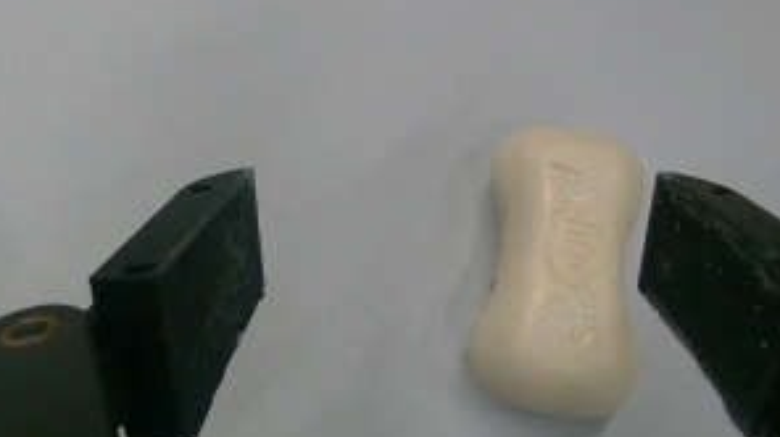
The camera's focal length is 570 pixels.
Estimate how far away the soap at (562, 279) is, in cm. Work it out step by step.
Physical size ≈ 8.7 cm
Edges: (544, 412), (583, 133)
Apparent size = √((583 - 544)² + (412 - 133)²) = 282 px
Depth = focal length × physical size / apparent size = 570 × 8.7 / 282 = 17.6 cm
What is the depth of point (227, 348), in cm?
9.1
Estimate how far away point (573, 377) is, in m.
0.160
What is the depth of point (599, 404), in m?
0.163
